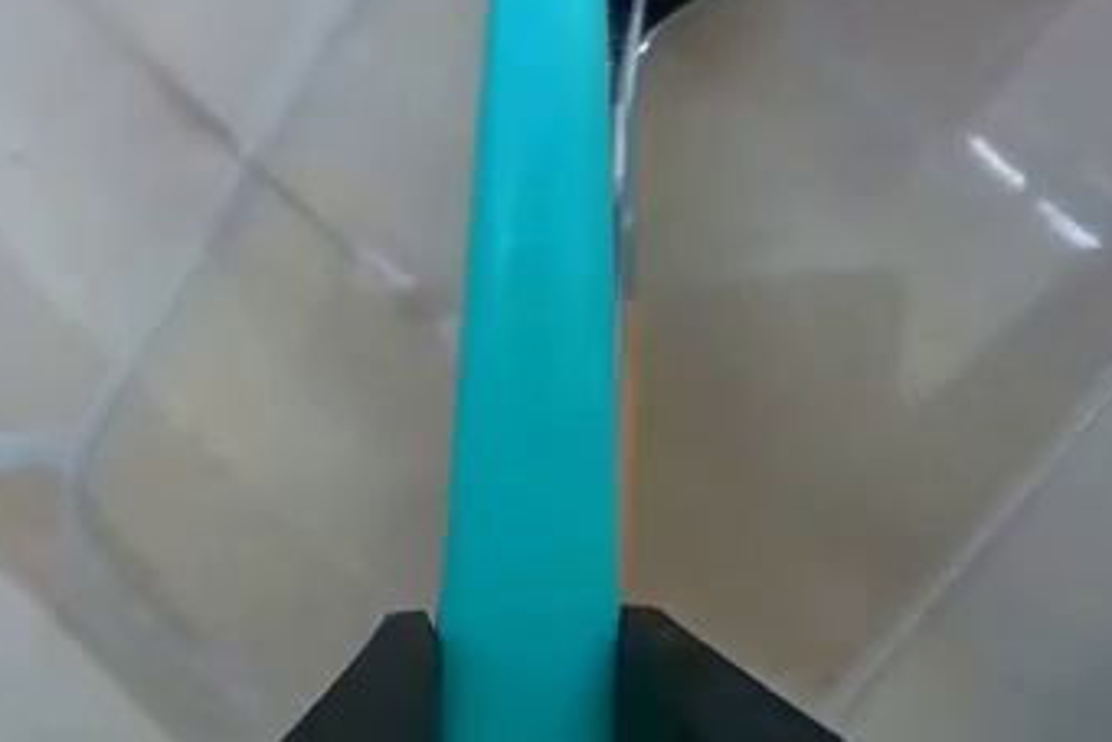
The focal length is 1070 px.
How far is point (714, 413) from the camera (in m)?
0.15
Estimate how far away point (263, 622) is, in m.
0.17
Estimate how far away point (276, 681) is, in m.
0.17
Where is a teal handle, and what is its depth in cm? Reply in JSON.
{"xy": [531, 583], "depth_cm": 9.9}
